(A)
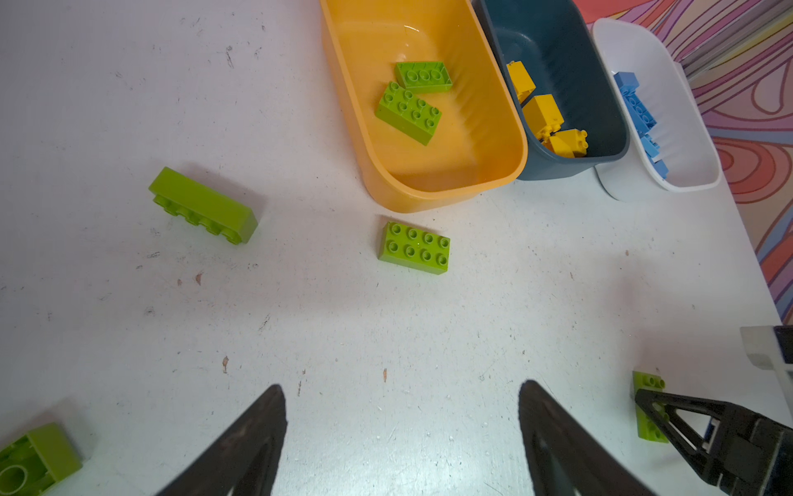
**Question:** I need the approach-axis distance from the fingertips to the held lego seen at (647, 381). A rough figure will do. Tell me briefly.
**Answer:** Around 6 inches to go.

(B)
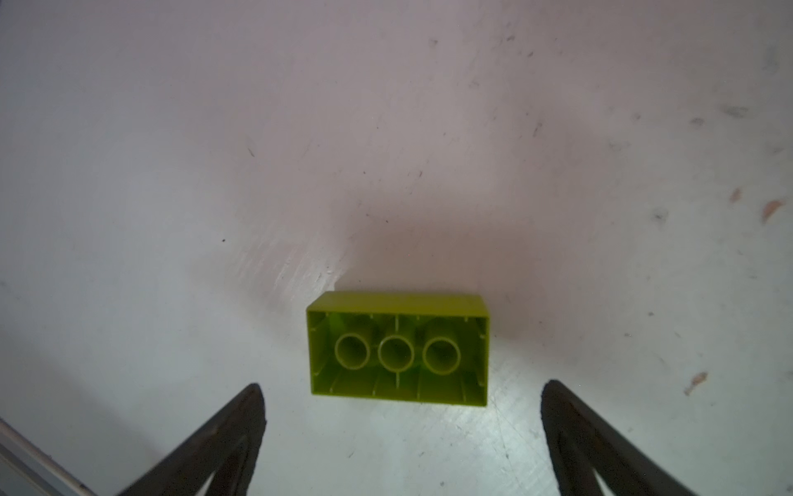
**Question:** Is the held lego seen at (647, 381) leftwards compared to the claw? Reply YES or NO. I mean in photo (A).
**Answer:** NO

